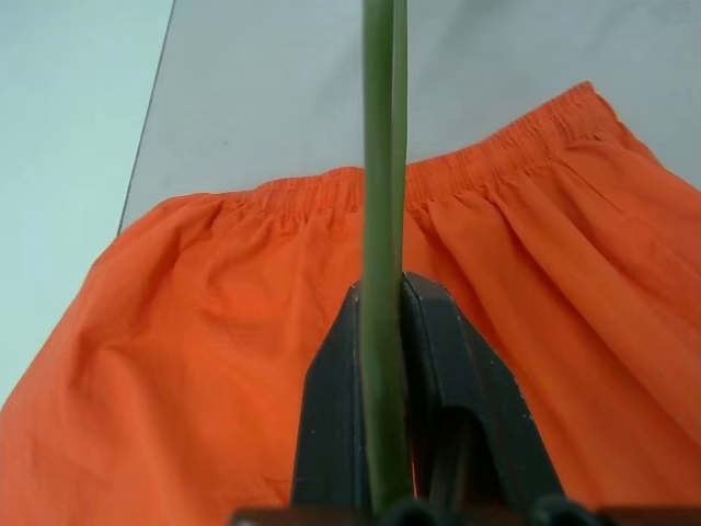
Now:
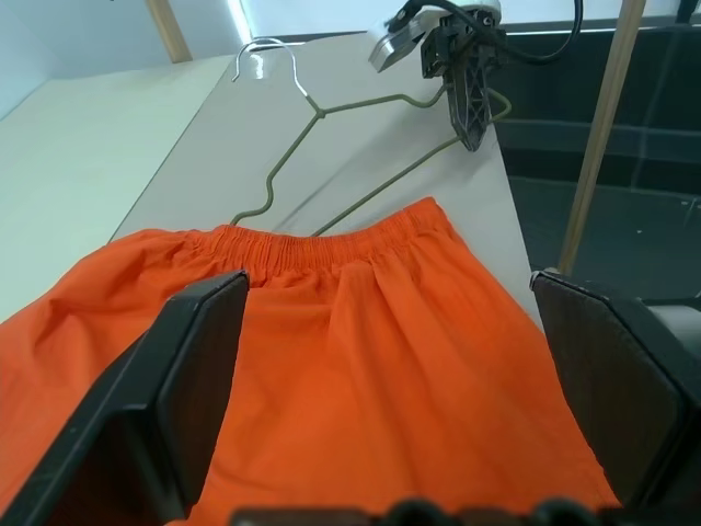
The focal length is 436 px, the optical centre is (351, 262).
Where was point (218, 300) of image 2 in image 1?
on the gripper
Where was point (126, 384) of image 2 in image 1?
on the gripper
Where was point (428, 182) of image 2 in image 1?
[545, 46]
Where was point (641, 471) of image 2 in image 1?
on the gripper
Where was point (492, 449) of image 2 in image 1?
out of view
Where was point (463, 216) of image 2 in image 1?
[616, 98]
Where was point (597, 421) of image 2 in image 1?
on the gripper
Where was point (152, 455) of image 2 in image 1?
on the gripper
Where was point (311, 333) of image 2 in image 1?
hidden
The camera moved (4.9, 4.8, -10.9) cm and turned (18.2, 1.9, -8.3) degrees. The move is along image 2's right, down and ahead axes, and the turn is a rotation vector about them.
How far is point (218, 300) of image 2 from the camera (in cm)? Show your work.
Match in image 1: it moves with the camera, so can't triangulate
Estimated depth ~ 8.2 cm
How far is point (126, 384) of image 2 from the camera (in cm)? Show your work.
Match in image 1: it moves with the camera, so can't triangulate
Estimated depth ~ 6.2 cm
